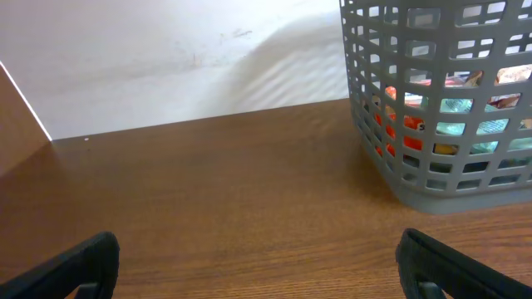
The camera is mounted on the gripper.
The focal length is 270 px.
Find the distance between the basket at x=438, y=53 and the camera. Approximately 20.6 cm.
sideways offset the basket vs gripper For the basket: 13.2 cm to the right.
To aim the TCP right at the basket, is that up or down in the image? Direction: up.
